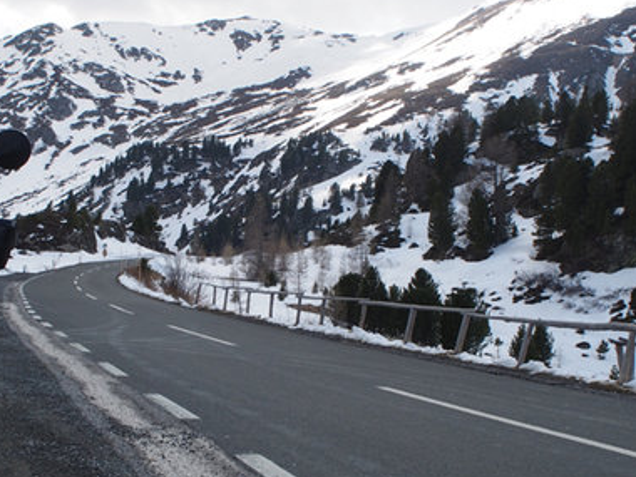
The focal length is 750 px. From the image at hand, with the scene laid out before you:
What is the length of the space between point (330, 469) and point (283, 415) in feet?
5.73

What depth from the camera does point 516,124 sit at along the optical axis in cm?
8069

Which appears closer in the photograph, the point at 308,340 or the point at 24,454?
the point at 24,454

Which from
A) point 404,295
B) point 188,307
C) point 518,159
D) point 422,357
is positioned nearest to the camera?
point 422,357

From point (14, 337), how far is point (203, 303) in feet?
65.9

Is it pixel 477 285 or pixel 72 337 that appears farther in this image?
pixel 477 285

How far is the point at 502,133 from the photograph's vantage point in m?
80.9

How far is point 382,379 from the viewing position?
381 inches

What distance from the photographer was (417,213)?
251ft

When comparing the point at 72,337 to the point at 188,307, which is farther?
the point at 188,307

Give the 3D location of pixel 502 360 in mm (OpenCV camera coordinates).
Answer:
(3357, 2252, 13876)

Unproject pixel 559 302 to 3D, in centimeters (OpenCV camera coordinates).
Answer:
(1595, 430, 5089)

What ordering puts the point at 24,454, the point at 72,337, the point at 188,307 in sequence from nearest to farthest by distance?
1. the point at 24,454
2. the point at 72,337
3. the point at 188,307

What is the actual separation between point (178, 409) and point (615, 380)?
829 cm

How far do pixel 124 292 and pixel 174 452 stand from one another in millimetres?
28511

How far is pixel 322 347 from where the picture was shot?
47.8 ft

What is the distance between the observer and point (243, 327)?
18.4 meters

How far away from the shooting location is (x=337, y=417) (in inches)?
252

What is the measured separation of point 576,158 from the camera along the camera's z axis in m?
63.4

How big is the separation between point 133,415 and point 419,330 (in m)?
28.5

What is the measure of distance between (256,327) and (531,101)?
69717mm

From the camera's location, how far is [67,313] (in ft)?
55.2

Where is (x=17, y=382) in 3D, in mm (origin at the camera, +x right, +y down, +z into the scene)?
(-2887, 1383, 6899)
